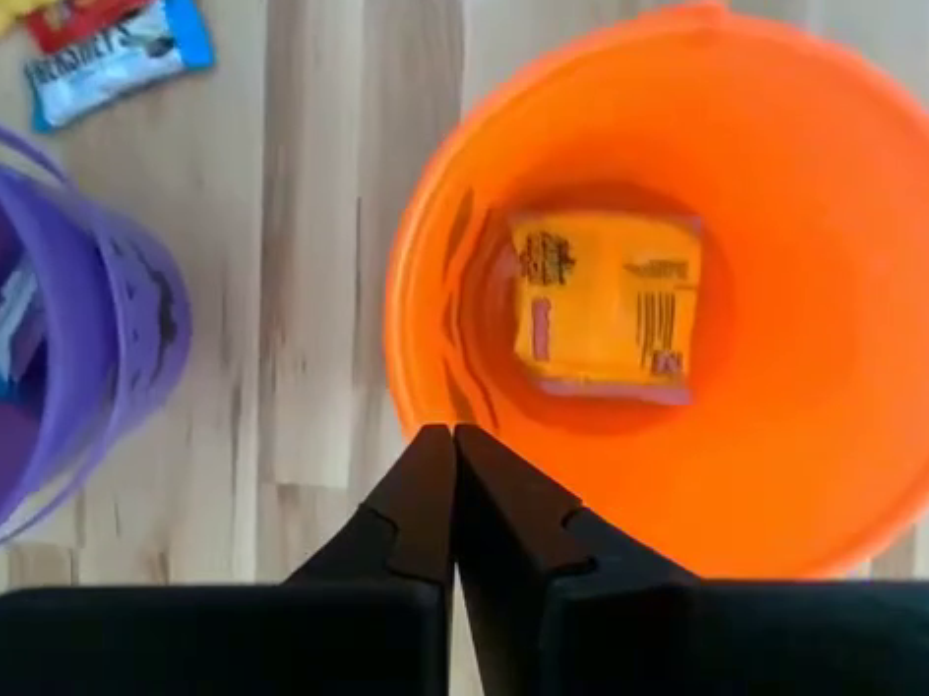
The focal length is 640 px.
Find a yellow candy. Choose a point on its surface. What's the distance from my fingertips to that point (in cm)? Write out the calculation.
Where the fingertips would meet: at (459, 450), depth ≈ 10.9 cm
Yellow candy: at (611, 262), depth ≈ 25.5 cm
Ahead = object depth − fingertip depth = 25.5 − 10.9 = 14.6 cm
Right of the fingertips ≈ 7.5 cm
Down from the fingertips ≈ -5.0 cm
Total distance = √(ahead² + right² + down²) = √(14.6² + 7.5² + (-5.0)²) = 17.2 cm
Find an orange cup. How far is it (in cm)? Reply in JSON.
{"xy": [703, 115], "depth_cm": 18.6}
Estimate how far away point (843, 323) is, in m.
0.193
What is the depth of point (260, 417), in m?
0.296
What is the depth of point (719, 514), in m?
0.187
